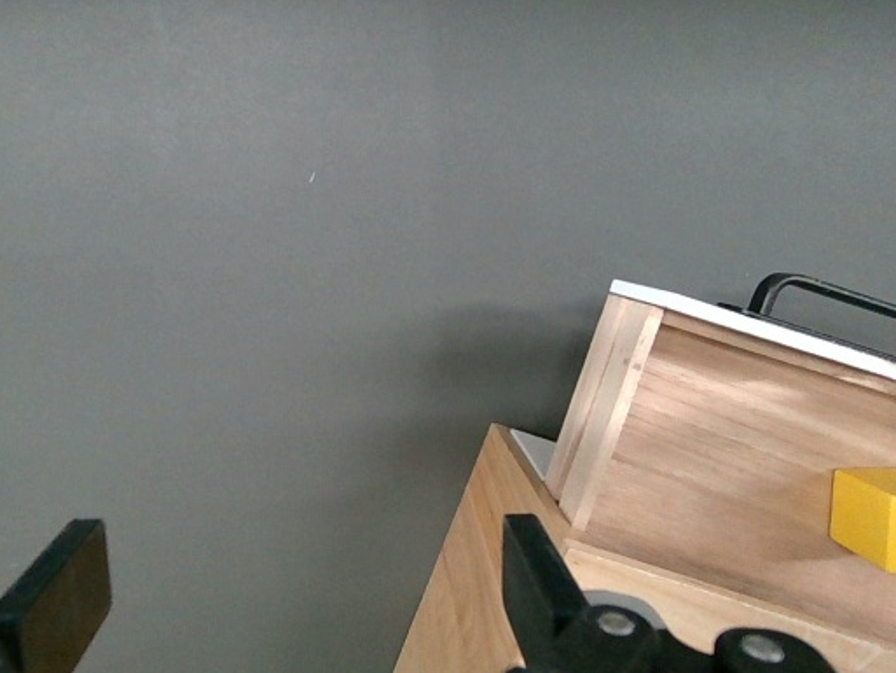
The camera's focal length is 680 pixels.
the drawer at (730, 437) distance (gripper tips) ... 39.0cm
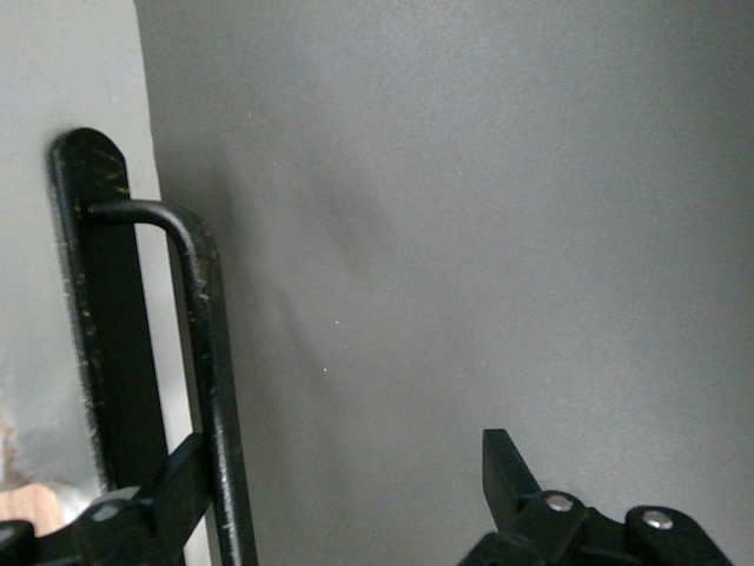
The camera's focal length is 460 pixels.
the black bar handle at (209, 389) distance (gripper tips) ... 6.1cm
